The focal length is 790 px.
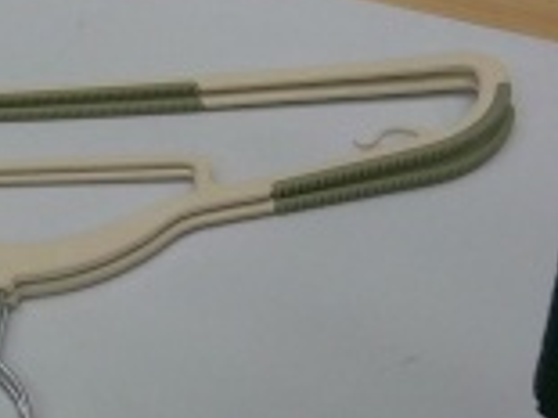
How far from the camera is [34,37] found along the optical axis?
0.412m

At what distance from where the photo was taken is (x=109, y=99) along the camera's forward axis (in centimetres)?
36.3

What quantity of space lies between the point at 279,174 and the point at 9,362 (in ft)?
0.426

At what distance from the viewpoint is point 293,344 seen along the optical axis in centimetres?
26.7

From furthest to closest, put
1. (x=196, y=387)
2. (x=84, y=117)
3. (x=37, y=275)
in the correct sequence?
(x=84, y=117) > (x=37, y=275) > (x=196, y=387)

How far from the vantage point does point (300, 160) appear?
340mm

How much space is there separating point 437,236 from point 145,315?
113mm

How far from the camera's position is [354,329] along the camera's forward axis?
0.273 metres

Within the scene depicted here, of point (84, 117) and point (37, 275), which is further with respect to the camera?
point (84, 117)

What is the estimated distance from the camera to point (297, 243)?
30.2cm

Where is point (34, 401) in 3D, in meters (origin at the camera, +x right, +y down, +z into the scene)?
(-0.078, 0.062, 0.242)

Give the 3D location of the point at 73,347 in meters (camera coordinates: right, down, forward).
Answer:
(-0.069, 0.047, 0.258)

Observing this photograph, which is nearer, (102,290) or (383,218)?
(102,290)

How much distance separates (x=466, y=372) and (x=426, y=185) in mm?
91

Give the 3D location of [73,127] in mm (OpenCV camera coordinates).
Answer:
(-95, -38, 352)

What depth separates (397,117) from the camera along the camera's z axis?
0.365 m

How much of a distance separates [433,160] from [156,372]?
14.6 centimetres

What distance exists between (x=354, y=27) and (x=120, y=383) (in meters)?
0.247

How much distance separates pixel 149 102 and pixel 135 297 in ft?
0.388

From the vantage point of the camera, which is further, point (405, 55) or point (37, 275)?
point (405, 55)

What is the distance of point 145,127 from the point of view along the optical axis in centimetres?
35.5

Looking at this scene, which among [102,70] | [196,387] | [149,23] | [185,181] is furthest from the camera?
[149,23]

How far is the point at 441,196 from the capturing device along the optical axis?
1.070 feet
